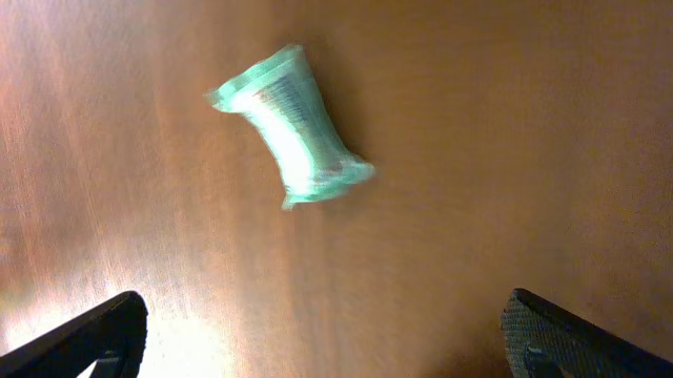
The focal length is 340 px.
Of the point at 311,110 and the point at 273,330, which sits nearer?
the point at 311,110

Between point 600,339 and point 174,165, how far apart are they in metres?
0.31

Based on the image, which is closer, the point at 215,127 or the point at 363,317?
the point at 215,127

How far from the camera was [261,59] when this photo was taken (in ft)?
0.93

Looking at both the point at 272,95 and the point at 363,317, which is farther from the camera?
the point at 363,317

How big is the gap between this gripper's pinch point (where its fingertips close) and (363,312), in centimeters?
25.8

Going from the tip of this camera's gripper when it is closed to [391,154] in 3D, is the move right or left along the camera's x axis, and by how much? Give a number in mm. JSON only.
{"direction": "right", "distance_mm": 49}

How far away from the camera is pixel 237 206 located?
307mm

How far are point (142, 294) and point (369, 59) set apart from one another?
29.9cm

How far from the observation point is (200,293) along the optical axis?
12.69 inches

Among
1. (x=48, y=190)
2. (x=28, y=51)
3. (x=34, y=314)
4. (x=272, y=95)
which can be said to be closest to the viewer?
(x=272, y=95)

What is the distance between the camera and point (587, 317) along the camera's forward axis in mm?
355

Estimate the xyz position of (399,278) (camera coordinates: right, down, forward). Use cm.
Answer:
(5.9, 8.6, 33.2)

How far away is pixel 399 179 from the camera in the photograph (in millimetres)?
311

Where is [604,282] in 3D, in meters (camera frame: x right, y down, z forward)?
(0.273, 0.096, 0.347)

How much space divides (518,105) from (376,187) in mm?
147

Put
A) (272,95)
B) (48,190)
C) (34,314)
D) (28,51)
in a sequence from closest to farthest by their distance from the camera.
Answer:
(272,95) → (28,51) → (48,190) → (34,314)

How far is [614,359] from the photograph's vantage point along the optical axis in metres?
0.06

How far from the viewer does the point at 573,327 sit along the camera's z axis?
71 millimetres

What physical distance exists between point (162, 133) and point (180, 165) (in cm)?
3.0

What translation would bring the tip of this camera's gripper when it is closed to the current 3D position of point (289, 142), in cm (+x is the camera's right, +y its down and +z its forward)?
(-3.4, -6.8, 15.2)

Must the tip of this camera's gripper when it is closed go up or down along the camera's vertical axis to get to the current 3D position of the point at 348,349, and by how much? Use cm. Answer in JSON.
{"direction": "down", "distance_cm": 12.8}

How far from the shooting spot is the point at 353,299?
1.094ft

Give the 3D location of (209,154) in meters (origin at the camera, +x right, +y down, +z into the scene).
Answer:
(-0.112, -0.031, 0.296)

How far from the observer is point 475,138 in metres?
0.31

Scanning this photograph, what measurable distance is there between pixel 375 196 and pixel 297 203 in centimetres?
7.2

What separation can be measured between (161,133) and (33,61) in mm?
112
